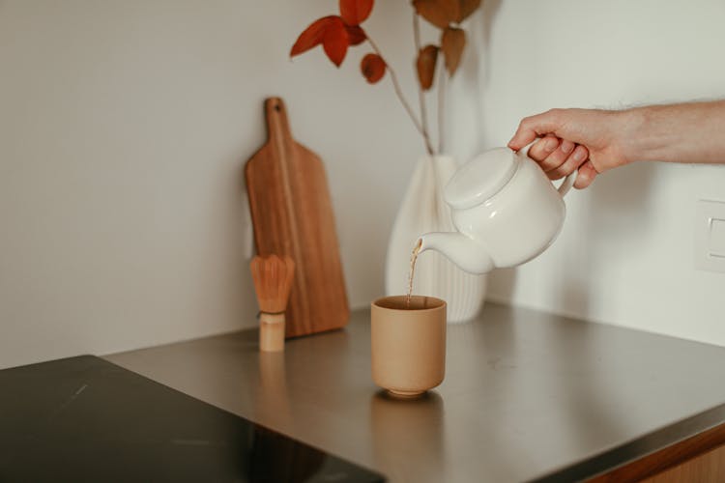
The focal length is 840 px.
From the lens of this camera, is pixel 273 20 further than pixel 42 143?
Yes

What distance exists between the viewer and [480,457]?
872 millimetres

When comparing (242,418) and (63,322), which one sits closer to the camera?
(242,418)

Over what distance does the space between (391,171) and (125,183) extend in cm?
52

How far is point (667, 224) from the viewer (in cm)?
131

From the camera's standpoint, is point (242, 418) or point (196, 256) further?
point (196, 256)

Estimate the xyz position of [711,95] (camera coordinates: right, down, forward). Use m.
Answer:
(0.51, -0.21, 1.23)

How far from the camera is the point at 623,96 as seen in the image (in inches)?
52.7

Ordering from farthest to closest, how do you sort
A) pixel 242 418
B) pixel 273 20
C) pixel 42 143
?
pixel 273 20 → pixel 42 143 → pixel 242 418

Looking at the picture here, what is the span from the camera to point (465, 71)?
61.5 inches

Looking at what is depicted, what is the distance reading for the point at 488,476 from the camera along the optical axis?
0.82 meters

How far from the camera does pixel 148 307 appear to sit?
4.15ft

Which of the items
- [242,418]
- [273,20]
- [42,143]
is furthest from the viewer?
[273,20]

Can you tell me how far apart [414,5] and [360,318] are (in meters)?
0.54

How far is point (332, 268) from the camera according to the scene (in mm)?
1382

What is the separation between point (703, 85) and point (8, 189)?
3.25 feet

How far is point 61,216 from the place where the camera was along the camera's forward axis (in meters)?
1.17

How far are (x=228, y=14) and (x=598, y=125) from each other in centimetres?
58

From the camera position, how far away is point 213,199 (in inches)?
51.7

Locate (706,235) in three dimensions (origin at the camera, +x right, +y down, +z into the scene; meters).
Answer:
(0.51, -0.01, 1.25)

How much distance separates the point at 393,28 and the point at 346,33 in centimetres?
26

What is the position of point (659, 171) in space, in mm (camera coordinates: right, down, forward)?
(459, -108, 1303)

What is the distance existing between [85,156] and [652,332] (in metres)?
0.91
